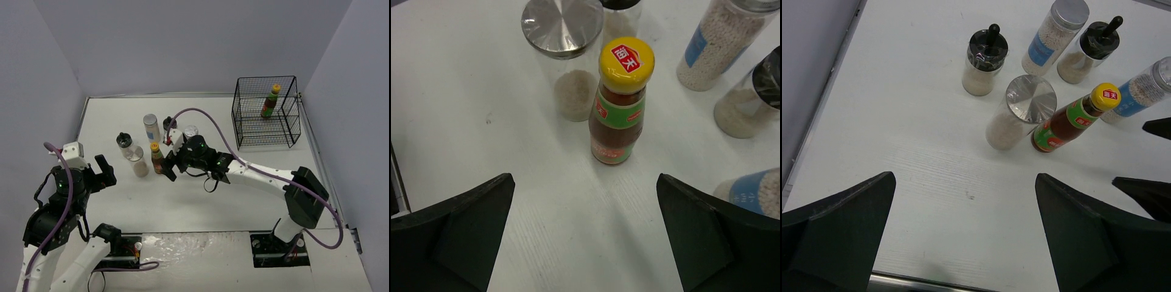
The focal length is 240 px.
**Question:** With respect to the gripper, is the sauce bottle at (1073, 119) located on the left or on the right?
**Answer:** right

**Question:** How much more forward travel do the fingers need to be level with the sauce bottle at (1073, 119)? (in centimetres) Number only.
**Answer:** 15

